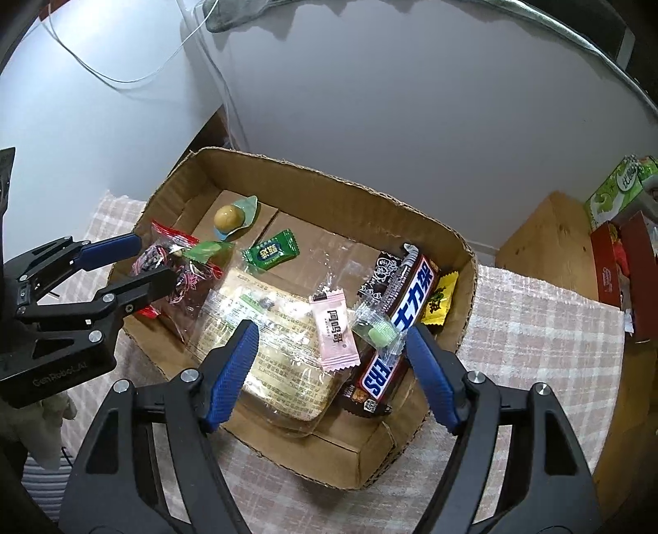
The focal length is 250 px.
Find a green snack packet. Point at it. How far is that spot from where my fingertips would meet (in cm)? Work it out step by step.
Where the fingertips would meet: pixel (332, 329), depth ≈ 12.9 cm
Green snack packet: pixel (282, 247), depth ≈ 21.0 cm
Forward = object depth - fingertip depth = 21.0 - 12.9 = 8.1 cm
Right of the fingertips ≈ -4.1 cm
Down from the fingertips ≈ -4.7 cm
Straight-line distance = sqrt(forward^2 + right^2 + down^2) = sqrt(8.1^2 + (-4.1)^2 + (-4.7)^2) = 10.2 cm
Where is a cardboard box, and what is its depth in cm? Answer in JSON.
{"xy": [341, 223], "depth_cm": 20.0}
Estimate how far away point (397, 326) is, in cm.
14.4
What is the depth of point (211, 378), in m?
0.073
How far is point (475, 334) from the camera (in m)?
0.173
